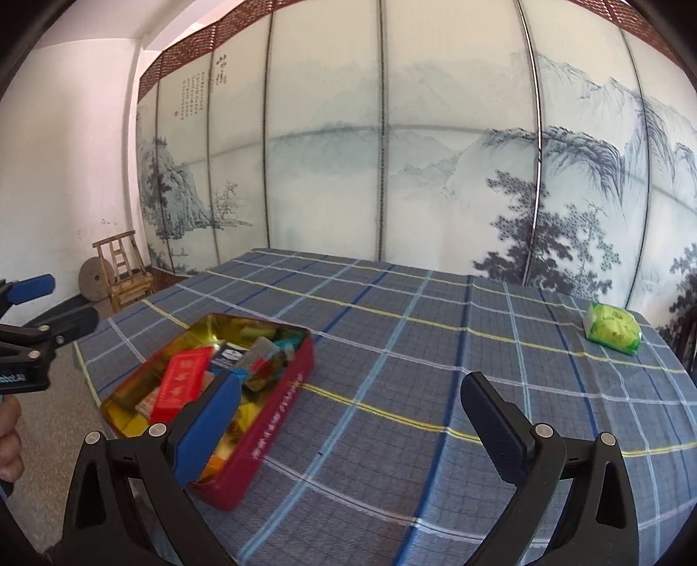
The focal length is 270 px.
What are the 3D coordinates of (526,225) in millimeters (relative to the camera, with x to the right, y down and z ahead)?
(524, -208, 652)

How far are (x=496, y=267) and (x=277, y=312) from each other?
0.656m

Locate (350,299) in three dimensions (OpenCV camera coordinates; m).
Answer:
(0.002, 0.009, 0.530)

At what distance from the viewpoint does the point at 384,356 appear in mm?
362

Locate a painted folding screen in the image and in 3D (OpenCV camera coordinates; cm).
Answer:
(392, 153), at (13.6, -44.8, 75.3)

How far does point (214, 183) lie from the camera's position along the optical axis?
118.6 cm

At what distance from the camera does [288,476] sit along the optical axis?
195 millimetres

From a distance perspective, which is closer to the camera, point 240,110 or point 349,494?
point 349,494

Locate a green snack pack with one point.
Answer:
(614, 333)

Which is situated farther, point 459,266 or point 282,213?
point 282,213

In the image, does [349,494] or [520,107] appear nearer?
[349,494]

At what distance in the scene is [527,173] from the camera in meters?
0.591

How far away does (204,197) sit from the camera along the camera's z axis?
1258 millimetres

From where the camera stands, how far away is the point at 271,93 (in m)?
0.822

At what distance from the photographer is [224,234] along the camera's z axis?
50.42 inches

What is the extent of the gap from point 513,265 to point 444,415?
64.4cm

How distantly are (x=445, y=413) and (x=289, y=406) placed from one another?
171mm

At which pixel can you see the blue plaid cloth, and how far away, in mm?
(436, 348), 376 mm

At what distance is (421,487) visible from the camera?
183 mm

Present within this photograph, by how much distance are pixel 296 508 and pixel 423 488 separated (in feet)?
0.359

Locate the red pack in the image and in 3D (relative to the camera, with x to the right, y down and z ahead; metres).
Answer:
[183,383], at (-0.176, 0.094, 0.235)
